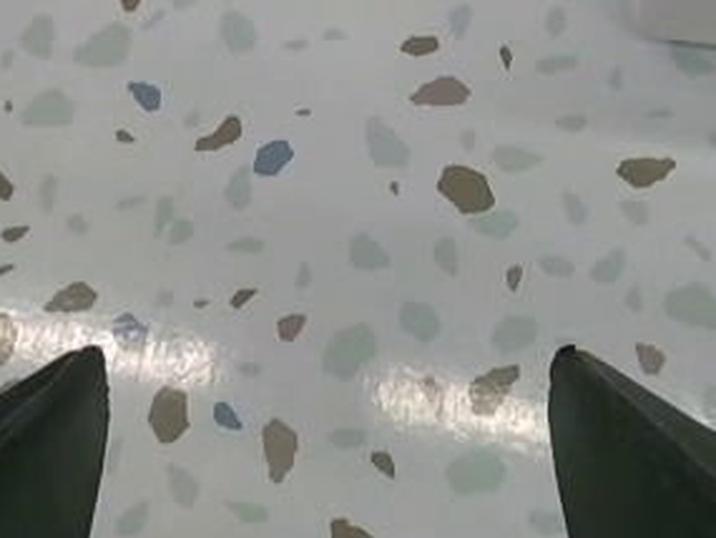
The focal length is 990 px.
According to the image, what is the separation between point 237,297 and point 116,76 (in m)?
0.101

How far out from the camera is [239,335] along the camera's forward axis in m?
0.344

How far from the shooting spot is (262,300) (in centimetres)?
34.6

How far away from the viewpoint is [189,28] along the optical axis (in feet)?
1.235

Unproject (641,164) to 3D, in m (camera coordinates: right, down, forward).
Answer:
(0.098, -0.036, 0.343)

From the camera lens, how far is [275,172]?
35.8 cm

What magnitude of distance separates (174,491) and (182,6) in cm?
18.3

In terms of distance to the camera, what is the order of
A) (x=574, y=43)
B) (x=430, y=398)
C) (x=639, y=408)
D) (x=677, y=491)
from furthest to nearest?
(x=574, y=43)
(x=430, y=398)
(x=639, y=408)
(x=677, y=491)

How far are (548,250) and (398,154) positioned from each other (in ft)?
0.207

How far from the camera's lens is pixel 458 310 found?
33.8 cm

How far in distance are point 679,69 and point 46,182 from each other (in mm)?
234

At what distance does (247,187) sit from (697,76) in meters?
0.164

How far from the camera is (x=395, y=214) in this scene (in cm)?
34.9

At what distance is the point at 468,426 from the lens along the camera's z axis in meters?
0.328

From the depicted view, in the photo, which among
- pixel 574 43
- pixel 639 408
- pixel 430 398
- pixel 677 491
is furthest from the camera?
pixel 574 43

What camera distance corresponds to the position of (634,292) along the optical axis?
13.09 inches

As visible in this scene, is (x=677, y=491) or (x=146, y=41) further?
(x=146, y=41)

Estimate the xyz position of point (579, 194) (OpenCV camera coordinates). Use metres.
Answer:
(0.076, -0.026, 0.343)

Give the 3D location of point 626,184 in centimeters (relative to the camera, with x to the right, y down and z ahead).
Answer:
(9.2, -2.9, 34.2)

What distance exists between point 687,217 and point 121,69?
0.701ft

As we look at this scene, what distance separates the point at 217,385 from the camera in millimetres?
340

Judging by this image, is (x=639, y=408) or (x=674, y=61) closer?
(x=639, y=408)
